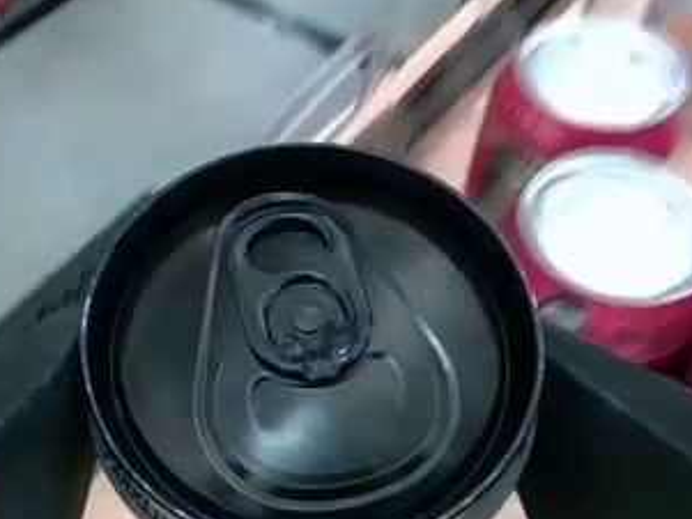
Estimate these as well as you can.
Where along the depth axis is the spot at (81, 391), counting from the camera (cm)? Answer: 8.6
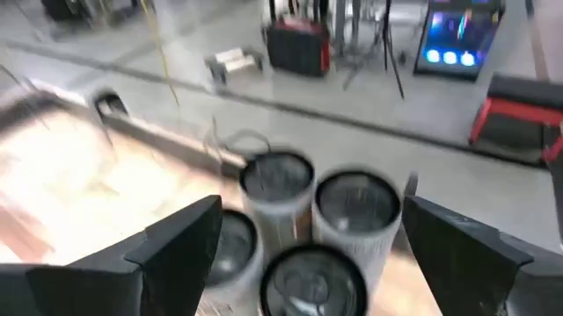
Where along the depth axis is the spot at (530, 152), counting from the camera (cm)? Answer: 158.6
